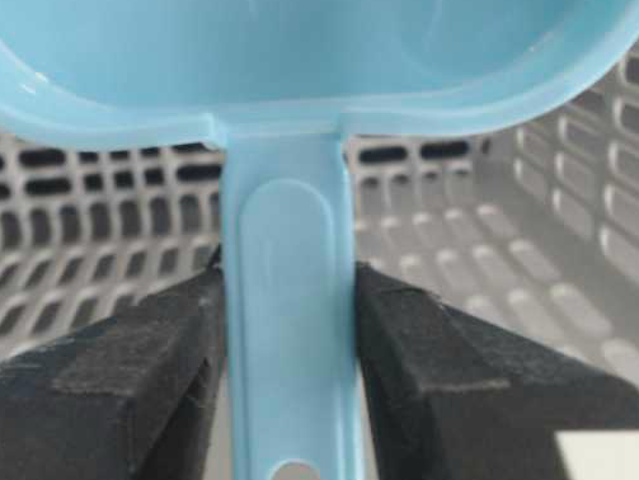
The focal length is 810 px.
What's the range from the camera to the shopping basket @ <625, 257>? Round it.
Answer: 28cm or so.
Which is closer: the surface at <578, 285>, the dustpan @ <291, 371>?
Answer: Looks like the dustpan @ <291, 371>.
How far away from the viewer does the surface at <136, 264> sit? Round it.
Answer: 36cm or so.
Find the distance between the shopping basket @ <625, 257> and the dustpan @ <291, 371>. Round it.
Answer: Estimated: 17cm.
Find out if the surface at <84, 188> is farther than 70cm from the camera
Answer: no
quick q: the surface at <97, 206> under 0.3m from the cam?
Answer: no
